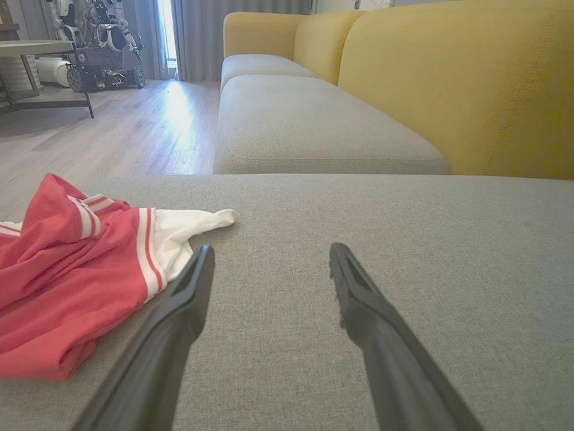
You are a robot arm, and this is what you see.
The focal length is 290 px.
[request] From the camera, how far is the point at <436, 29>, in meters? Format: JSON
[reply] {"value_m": 0.851}
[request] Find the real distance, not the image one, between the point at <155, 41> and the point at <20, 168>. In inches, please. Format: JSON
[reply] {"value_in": 100.5}
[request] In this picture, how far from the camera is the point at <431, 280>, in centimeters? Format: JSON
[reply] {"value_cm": 27.7}
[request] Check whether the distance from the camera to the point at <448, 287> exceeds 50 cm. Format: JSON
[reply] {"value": false}
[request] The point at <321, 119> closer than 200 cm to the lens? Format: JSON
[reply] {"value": true}
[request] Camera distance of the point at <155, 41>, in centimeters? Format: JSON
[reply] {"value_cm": 314.0}
